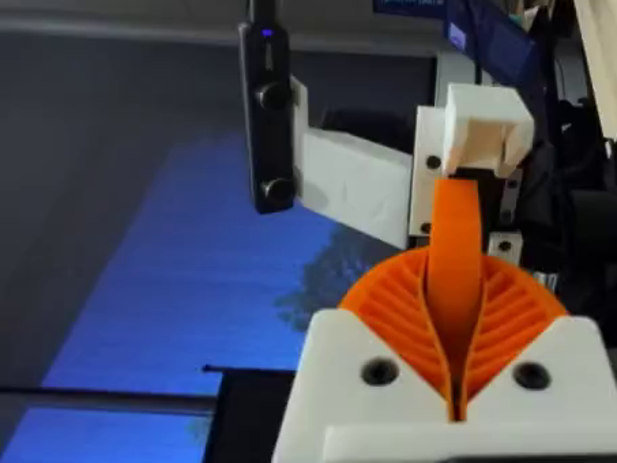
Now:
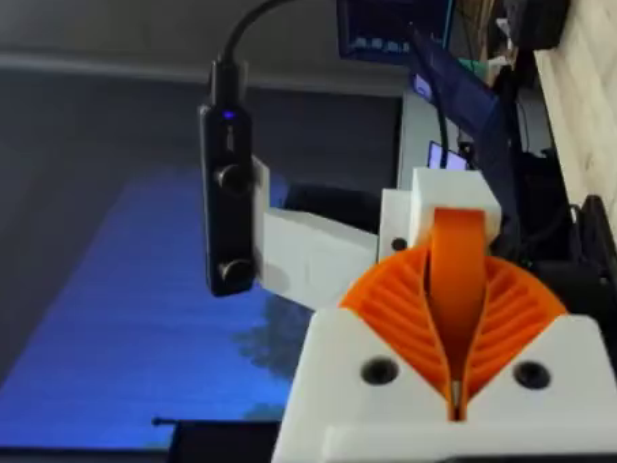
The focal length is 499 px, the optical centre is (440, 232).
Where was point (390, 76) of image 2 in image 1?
[424, 35]
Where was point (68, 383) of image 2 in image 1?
[125, 333]
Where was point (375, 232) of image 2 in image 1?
[410, 152]
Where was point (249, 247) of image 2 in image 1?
[290, 167]
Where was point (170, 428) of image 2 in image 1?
[219, 376]
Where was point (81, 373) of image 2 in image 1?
[136, 324]
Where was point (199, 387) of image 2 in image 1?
[244, 339]
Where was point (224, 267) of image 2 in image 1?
[266, 185]
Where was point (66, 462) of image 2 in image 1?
[126, 404]
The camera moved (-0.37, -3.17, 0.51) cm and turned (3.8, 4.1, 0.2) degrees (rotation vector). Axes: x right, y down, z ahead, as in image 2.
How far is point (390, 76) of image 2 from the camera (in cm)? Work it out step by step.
Match in image 1: (424, 35)
Lens distortion: small
Without the rotation = (424, 35) rotated by (-3.8, -4.1, -0.2) degrees = (388, 72)
Disparity in y = 72 − 76 = -4 px, too small to triangulate
Depth ≈ 289.0 cm
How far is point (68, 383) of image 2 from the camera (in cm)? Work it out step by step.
Match in image 1: (125, 333)
Lens distortion: small
Without the rotation = (125, 333) rotated by (-3.8, -4.1, -0.2) degrees = (67, 375)
Disparity in y = 375 − 383 = -8 px, too small to triangulate
Depth ≈ 186.0 cm
